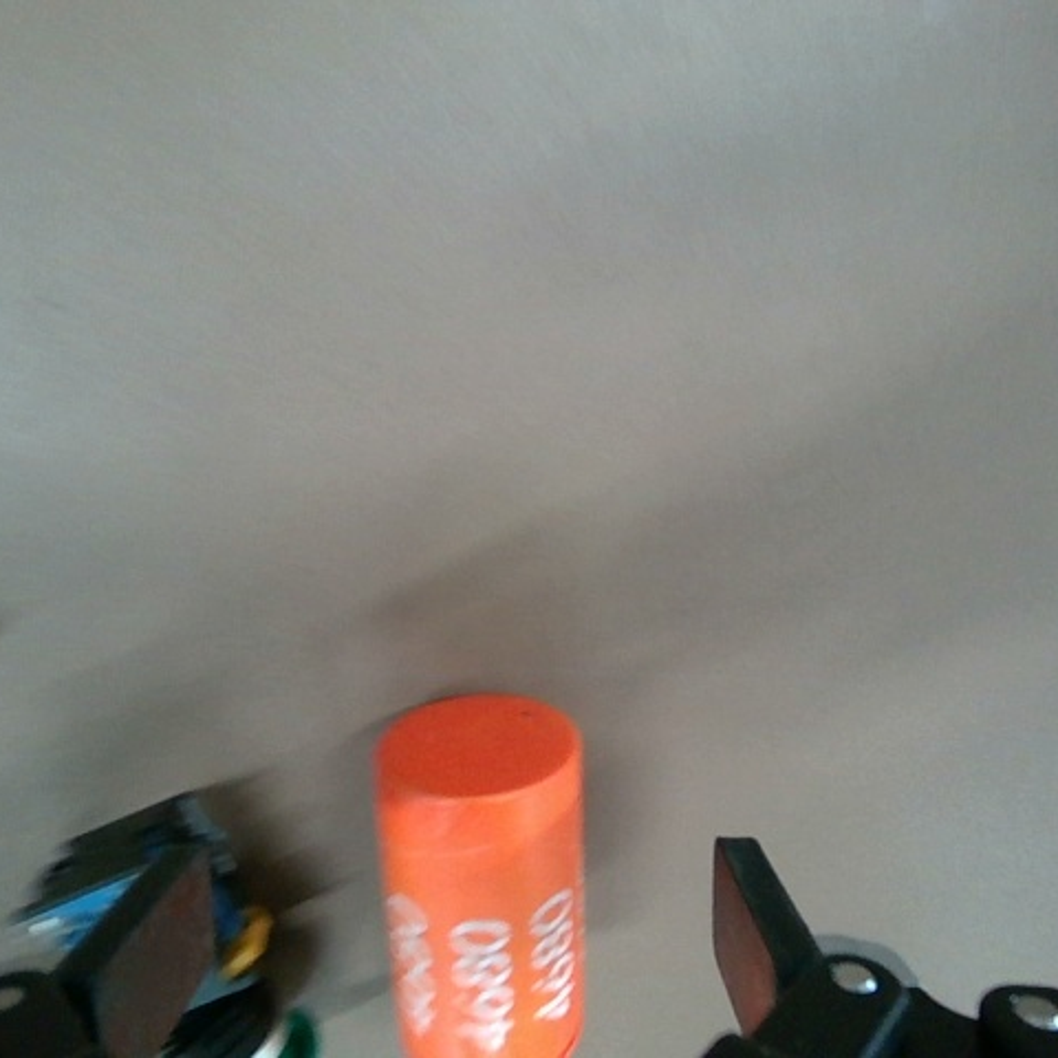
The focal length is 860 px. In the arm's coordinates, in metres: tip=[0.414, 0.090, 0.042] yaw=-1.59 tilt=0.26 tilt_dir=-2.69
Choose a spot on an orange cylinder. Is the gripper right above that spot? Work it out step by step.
Orange cylinder: pixel (481, 904)
Going straight down, the gripper lands at: (462, 811)
Error right in the image ≈ 0.003 m
Error up in the image ≈ -0.022 m
Image right, in the arm's axes = (cos(yaw), sin(yaw)) = (cos(-1.59), sin(-1.59)) = (-0.019, -1.000)
Image up, in the arm's axes = (-sin(yaw), cos(yaw)) = (1.000, -0.019)
Move = error right * image right + error up * image up = 0.003 * (-0.019, -1.000) + (-0.022) * (1.000, -0.019) = (-0.022, -0.003) m
Target = tip + move = (0.414, 0.090) + (-0.022, -0.003) = (0.392, 0.087) m
Length of the move = sqrt((-0.022)^2 + (-0.003)^2) = 0.022 m
Lined up (within 0.02 m)? 0.022 >= 0.02, so no
